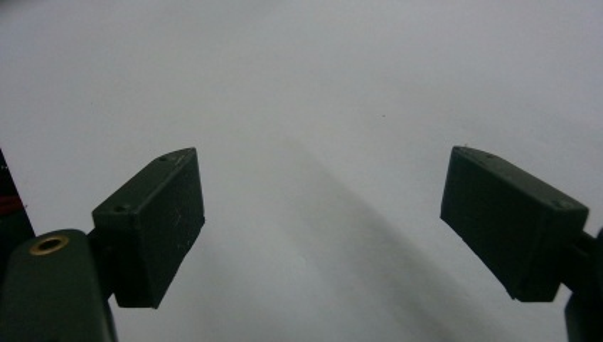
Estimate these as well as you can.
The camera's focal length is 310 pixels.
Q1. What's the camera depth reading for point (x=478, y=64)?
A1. 17.6 cm.

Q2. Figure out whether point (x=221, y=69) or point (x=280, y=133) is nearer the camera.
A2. Point (x=280, y=133).

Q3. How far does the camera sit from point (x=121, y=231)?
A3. 6.6 cm.

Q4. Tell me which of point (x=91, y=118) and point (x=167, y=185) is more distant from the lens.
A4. Point (x=91, y=118).

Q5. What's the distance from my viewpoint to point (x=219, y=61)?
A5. 22.1 cm.

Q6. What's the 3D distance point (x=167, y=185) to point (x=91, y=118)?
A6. 18.6 cm.

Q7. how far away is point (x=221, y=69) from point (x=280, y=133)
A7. 7.6 cm.

